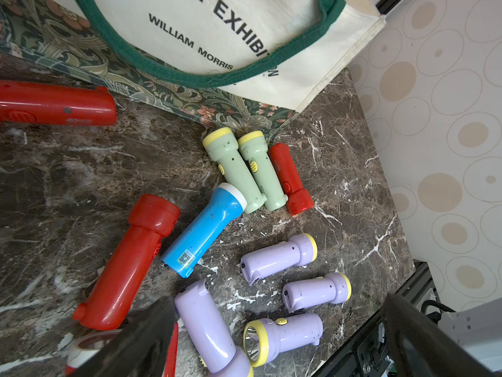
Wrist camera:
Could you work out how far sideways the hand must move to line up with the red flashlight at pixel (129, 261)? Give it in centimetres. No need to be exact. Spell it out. Left fifteen centimetres.
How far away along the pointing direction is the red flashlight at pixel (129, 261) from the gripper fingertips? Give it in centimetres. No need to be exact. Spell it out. Nine centimetres.
